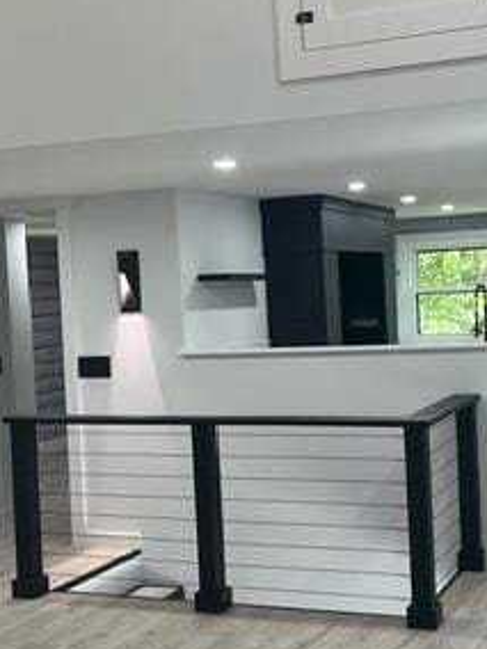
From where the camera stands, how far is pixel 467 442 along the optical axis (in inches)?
218

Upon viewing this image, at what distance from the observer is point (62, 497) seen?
8.29 metres

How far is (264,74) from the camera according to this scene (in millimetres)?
3992

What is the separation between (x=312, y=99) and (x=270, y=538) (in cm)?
327

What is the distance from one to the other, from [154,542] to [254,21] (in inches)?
146

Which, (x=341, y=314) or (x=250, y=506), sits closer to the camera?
(x=250, y=506)

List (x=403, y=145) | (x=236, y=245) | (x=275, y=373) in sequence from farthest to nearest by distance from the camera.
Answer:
(x=236, y=245)
(x=275, y=373)
(x=403, y=145)

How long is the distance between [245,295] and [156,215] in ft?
3.80

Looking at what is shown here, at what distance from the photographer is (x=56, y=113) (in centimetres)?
441

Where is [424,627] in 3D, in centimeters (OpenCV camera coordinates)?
(81, 136, 461)

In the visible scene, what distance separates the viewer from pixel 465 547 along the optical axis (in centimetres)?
556

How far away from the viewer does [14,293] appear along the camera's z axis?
26.3ft

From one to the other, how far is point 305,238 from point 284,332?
742mm

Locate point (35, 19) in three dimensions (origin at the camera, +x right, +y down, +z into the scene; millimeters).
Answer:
(-868, -1280, 4396)

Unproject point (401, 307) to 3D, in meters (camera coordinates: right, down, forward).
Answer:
(1.58, -0.17, 10.29)

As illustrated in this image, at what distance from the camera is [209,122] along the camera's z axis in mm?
4103

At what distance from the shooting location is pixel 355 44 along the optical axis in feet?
12.4

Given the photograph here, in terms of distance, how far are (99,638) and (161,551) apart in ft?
5.84

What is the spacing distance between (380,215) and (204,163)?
148 inches

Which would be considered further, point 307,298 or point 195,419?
point 307,298

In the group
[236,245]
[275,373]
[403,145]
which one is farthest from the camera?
[236,245]

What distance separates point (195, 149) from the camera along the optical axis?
477 centimetres

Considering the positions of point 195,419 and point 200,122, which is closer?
point 200,122
